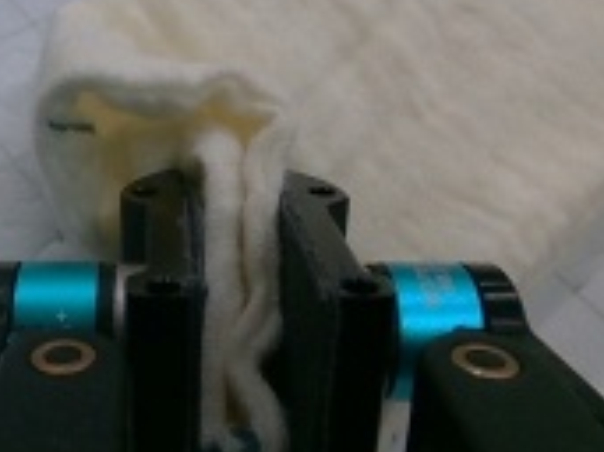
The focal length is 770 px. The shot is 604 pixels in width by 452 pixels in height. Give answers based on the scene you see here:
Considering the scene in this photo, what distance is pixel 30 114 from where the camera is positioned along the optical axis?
12.4 centimetres

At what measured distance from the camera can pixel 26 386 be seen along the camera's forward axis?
62 mm

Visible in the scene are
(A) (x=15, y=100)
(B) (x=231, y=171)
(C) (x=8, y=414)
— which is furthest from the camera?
(A) (x=15, y=100)

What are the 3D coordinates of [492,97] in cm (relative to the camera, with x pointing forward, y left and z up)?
(11.9, -2.7, 1.9)

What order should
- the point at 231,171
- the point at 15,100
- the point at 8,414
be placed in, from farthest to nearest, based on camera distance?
the point at 15,100, the point at 231,171, the point at 8,414

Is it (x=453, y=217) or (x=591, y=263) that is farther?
(x=591, y=263)

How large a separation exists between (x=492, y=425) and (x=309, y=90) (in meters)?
0.062

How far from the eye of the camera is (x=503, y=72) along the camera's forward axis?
123 mm

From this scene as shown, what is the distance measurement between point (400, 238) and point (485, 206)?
13 millimetres

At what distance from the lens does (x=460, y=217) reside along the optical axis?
0.110 meters

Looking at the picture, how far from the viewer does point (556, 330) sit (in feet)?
0.409

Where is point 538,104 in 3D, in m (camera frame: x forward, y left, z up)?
(0.121, -0.034, 0.018)

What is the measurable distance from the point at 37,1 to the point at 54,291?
0.082 meters

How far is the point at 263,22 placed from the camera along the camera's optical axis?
0.397 feet

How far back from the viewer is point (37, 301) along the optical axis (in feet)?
0.249

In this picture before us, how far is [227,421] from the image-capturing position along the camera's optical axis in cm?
8.7

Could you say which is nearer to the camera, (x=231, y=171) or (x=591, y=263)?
(x=231, y=171)

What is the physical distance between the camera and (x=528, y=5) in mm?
134

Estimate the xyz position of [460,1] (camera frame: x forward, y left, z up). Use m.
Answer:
(0.131, -0.025, 0.037)

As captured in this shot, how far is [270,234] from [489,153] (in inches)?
1.45

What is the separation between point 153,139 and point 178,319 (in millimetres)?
32

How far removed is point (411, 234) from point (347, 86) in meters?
0.024
